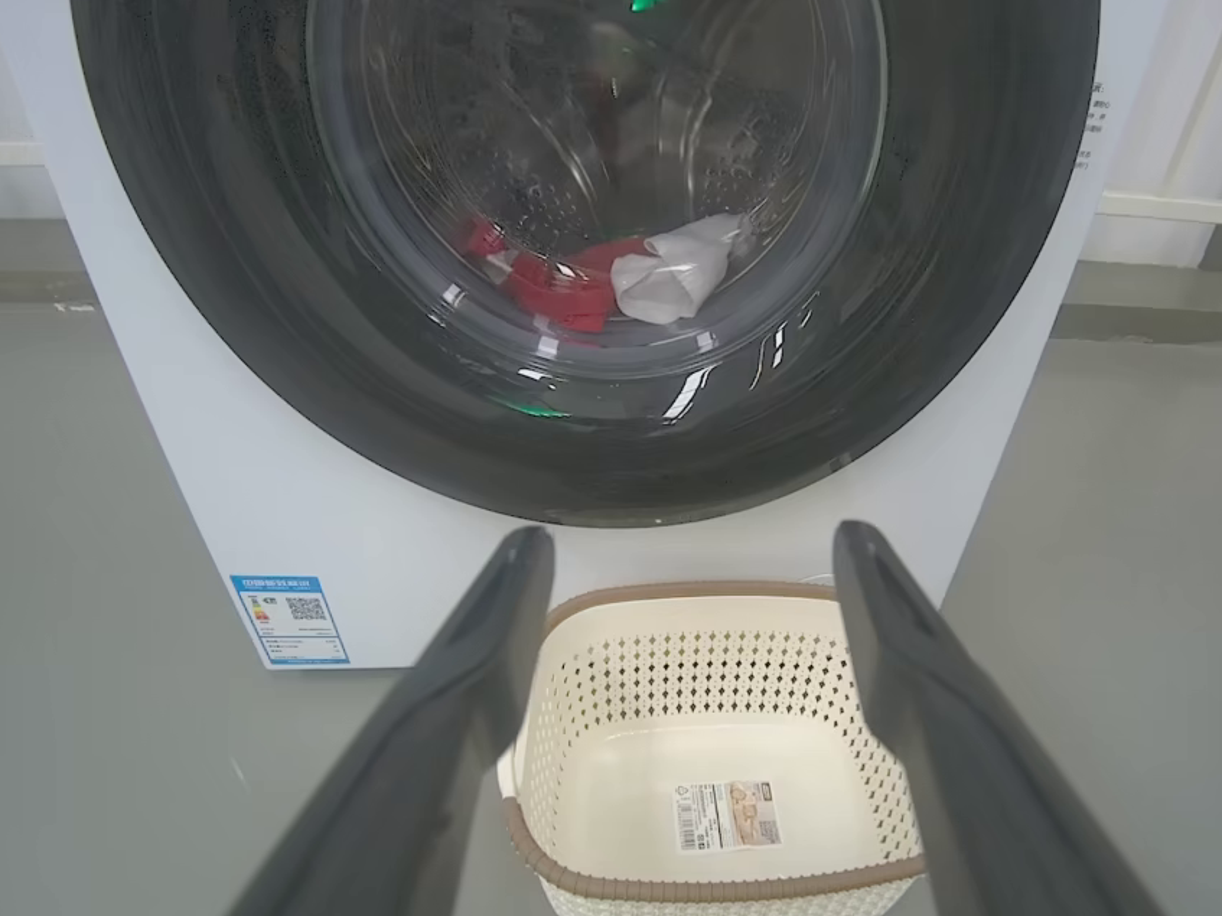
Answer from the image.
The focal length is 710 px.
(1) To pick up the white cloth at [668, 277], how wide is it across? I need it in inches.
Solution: 2.4 in
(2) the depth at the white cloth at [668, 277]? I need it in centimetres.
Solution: 52.3 cm
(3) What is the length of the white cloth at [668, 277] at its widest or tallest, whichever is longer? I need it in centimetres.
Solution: 9.0 cm
